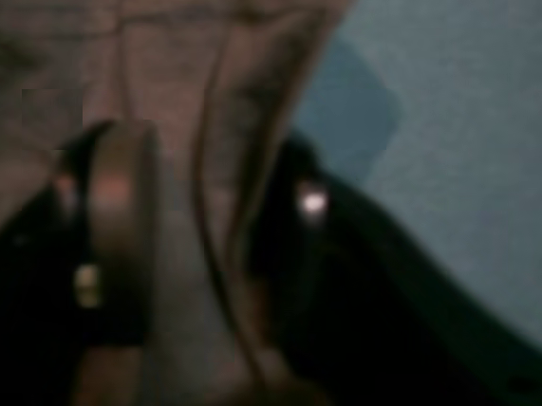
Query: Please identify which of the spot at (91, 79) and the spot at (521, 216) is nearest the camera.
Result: spot at (521, 216)
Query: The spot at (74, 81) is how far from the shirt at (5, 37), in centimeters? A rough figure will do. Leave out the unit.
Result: 2
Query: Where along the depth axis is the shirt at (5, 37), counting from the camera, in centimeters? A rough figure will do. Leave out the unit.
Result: 12
